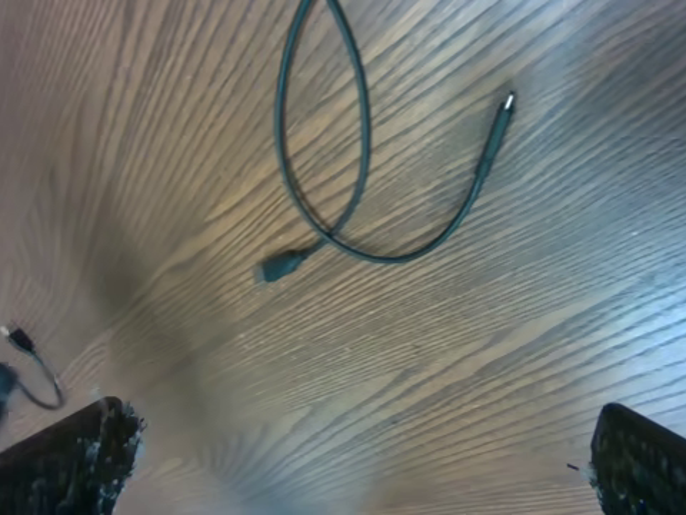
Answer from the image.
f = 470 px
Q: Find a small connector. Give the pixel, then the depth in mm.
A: (17,339), 602 mm
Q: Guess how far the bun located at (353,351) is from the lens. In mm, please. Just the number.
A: No bun visible.
